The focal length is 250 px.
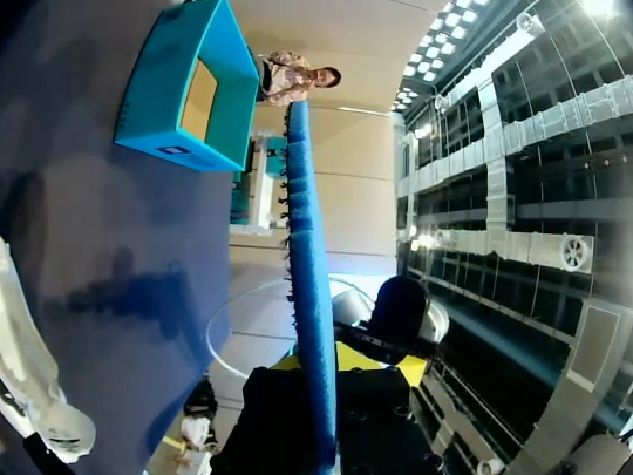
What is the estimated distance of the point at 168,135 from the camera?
301 mm

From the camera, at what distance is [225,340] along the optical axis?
0.926m

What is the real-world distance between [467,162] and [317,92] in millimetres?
3757

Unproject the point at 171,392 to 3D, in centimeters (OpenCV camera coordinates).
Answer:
(-38.2, 39.0, 46.6)

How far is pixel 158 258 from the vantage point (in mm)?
476

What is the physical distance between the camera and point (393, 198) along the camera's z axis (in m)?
2.380

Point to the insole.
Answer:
[311,314]

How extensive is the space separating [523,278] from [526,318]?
73.6cm

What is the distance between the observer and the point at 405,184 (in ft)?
21.583

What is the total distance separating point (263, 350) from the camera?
210.9 cm

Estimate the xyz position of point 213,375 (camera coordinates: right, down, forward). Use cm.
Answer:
(-105.8, 137.4, 206.8)

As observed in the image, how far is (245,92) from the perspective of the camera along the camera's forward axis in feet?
2.038

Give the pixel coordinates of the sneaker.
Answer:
(11, 337)

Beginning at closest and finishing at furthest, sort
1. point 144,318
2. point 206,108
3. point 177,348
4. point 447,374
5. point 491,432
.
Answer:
1. point 144,318
2. point 177,348
3. point 206,108
4. point 491,432
5. point 447,374

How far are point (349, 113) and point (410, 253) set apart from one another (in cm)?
511.1

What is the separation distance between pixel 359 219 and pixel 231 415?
2439 millimetres

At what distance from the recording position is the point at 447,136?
502.6cm

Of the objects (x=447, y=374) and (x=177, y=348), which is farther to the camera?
(x=447, y=374)

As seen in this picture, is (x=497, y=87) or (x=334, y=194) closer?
(x=334, y=194)
